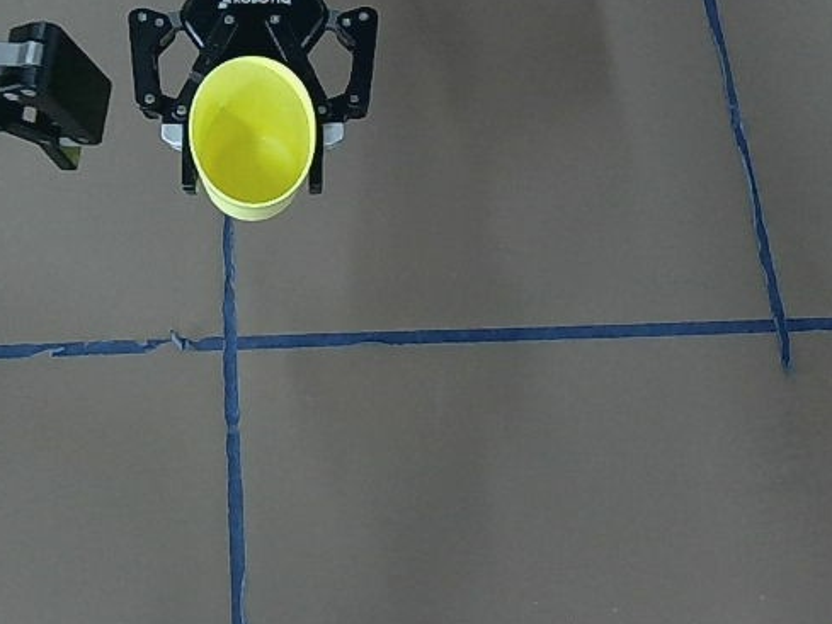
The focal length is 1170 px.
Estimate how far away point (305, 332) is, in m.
0.84
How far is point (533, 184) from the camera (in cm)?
89.3
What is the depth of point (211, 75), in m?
0.65
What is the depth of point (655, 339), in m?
0.85
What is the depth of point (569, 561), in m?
0.78
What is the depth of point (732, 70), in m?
0.95
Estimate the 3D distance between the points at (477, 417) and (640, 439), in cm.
11.4
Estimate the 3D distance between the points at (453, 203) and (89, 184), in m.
0.27
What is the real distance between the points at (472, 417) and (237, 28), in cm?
33.2
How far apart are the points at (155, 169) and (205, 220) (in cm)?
5.6
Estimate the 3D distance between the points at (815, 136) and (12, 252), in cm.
62.4
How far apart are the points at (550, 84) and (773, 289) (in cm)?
22.9
